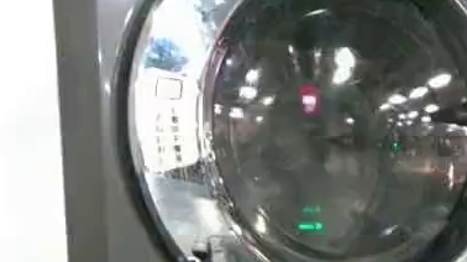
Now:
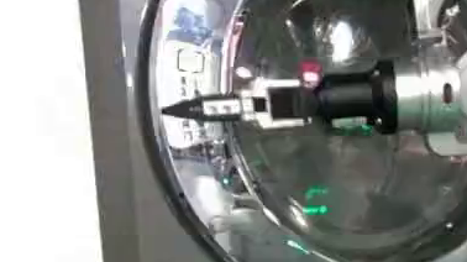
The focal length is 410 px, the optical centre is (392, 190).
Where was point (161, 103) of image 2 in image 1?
[138, 117]
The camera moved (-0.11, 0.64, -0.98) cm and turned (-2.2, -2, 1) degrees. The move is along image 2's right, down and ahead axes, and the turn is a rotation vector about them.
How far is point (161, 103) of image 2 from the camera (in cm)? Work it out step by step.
In image 1: (138, 117)
Lens distortion: small
With the camera's turn undone = (138, 117) rotated by (2.2, 2, -1) degrees = (154, 107)
Shift in x = 154 - 161 = -7 px, too small to triangulate
Estimated depth ≈ 44.5 cm
